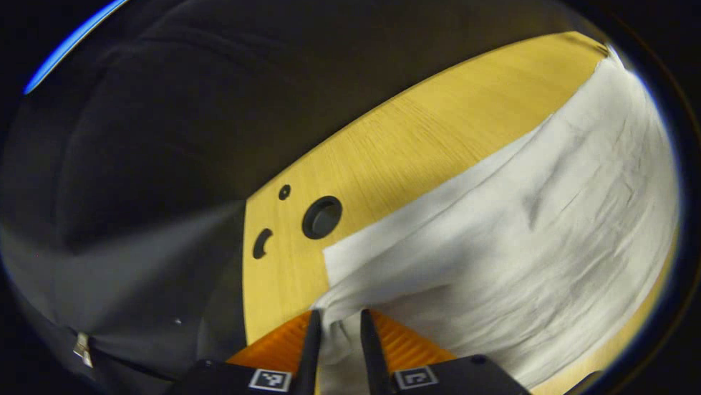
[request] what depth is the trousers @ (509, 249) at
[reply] 119 mm
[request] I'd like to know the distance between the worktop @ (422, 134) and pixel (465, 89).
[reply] 108 mm
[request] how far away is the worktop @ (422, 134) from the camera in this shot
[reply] 236 mm
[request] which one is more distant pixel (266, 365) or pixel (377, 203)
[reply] pixel (377, 203)
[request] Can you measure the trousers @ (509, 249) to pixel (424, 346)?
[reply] 87 mm
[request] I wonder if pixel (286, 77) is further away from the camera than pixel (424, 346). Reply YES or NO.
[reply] YES
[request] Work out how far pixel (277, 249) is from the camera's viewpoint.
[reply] 252 mm
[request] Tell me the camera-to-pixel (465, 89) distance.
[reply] 240 mm
